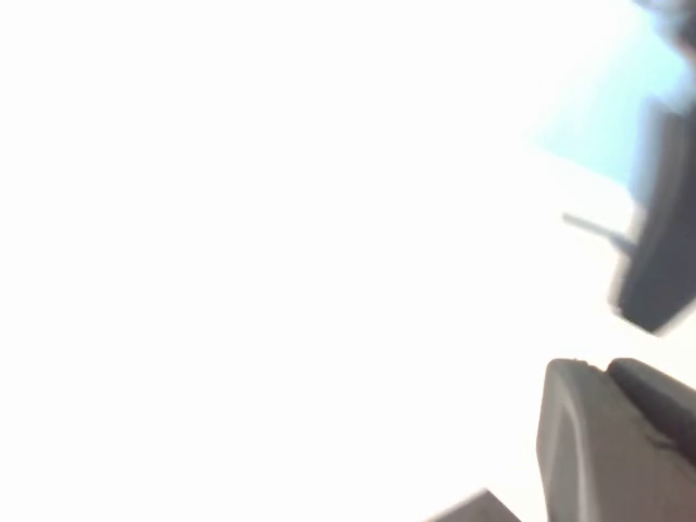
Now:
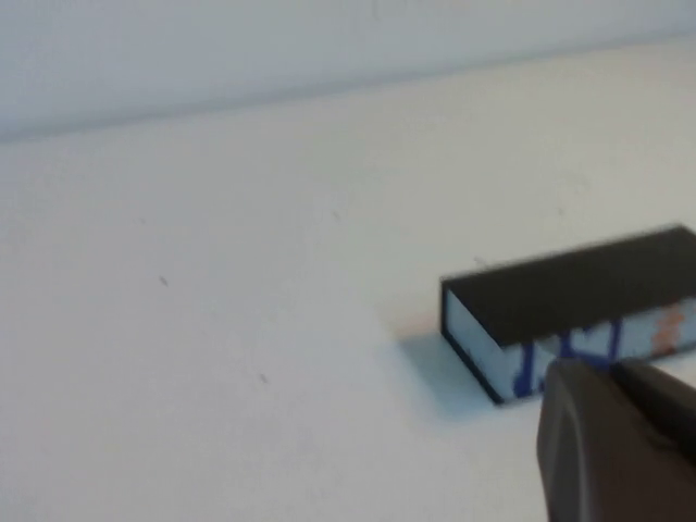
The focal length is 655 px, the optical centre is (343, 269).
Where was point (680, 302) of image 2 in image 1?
out of view
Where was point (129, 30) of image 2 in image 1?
out of view
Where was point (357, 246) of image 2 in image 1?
out of view
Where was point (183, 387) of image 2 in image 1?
out of view
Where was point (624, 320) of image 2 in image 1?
out of view
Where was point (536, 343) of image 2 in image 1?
out of view
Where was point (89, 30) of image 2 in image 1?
out of view
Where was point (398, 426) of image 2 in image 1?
out of view
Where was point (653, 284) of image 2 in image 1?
out of view
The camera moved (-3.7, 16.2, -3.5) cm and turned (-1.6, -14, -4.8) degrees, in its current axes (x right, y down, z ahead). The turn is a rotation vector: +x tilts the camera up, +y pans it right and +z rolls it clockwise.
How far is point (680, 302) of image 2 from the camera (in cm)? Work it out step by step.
Same point in image 1: out of view, so can't triangulate
Depth by eye ~ 34.9 cm
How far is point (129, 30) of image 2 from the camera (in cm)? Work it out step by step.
Same point in image 1: out of view, so can't triangulate
Depth by eye ~ 61.5 cm
